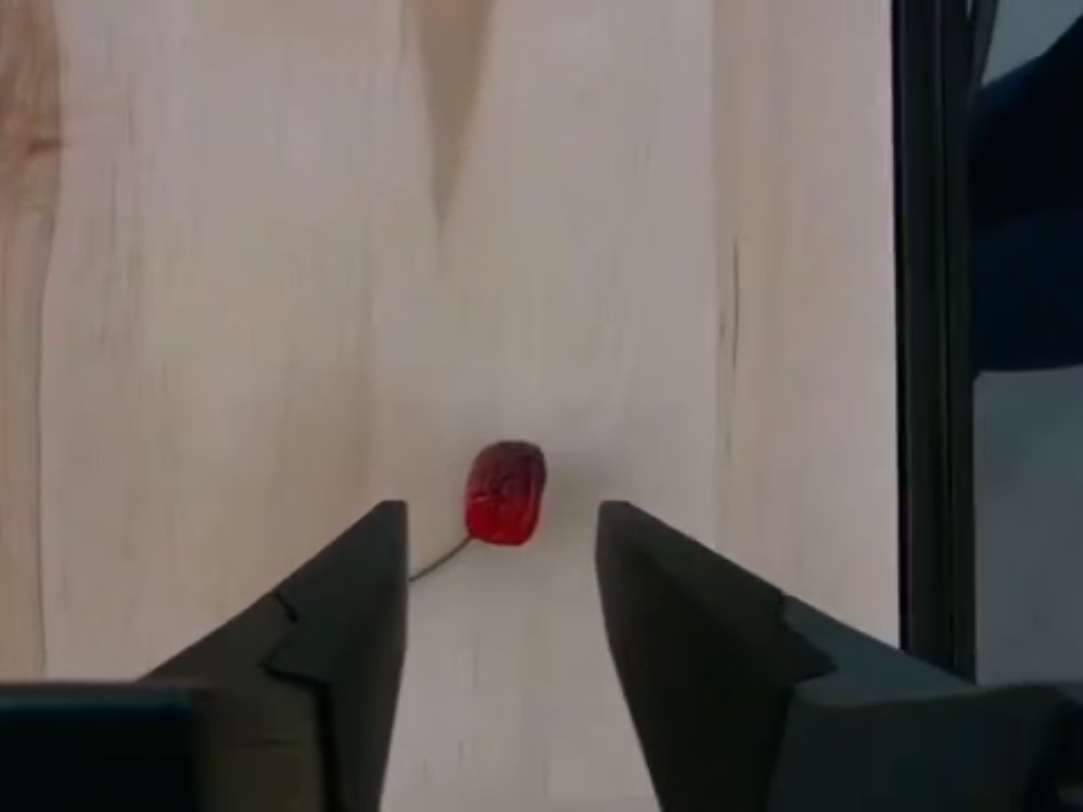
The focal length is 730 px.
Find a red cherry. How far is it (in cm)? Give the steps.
Position in the image: (508, 490)
Opposite edges: (463, 507), (526, 542)
Size in the image = sqrt((526 - 463)^2 + (542 - 507)^2) = 72 px
Actual size ≈ 1.6 cm
Distance = focal length * actual size / size in the image = 730 * 1.6 / 72 = 16.2 cm
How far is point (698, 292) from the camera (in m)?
0.189
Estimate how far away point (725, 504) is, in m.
0.190
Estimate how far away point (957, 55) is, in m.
0.198
